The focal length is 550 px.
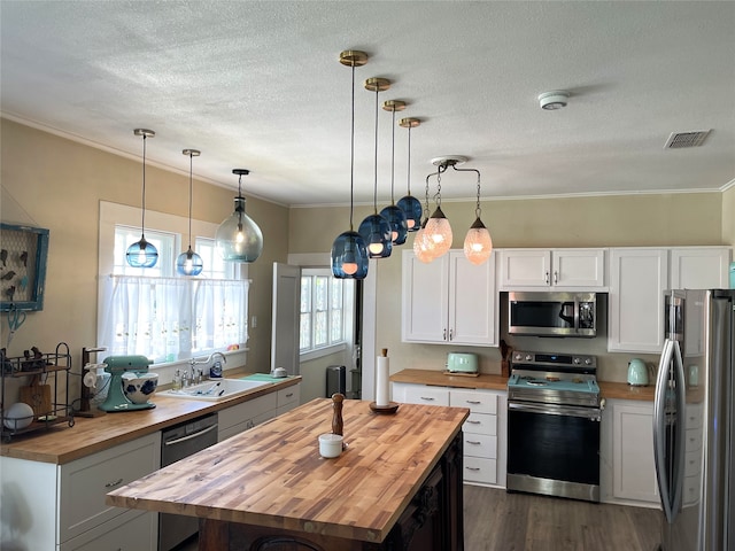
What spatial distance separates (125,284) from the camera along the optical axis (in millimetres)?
3625

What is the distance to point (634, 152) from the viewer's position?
3.44 m

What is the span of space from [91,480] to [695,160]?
4.02 meters

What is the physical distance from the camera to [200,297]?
4375 mm

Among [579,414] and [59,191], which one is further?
[579,414]

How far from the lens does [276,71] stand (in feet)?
7.30

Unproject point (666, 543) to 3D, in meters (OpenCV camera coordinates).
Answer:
(1.68, 1.51, 3.10)

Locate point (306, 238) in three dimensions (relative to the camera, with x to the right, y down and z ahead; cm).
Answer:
(-66, -40, 591)

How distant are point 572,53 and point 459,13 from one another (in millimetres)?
539

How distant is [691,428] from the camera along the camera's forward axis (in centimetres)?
262

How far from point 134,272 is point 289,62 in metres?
2.27

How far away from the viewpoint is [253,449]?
240 centimetres

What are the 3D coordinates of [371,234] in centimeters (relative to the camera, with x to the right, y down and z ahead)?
(2, -18, 249)

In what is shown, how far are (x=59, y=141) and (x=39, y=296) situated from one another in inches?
35.6

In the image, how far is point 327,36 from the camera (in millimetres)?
1901

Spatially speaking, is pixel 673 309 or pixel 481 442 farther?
pixel 481 442

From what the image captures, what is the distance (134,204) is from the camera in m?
3.77

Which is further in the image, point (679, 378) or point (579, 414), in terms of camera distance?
point (579, 414)

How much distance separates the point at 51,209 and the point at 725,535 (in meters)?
3.81

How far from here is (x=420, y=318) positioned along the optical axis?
5.05m

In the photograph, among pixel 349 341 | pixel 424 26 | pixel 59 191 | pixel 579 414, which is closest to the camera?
pixel 424 26

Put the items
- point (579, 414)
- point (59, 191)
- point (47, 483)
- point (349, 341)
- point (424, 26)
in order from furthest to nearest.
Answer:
point (349, 341) > point (579, 414) > point (59, 191) > point (47, 483) > point (424, 26)

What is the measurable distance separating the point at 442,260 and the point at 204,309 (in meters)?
2.11
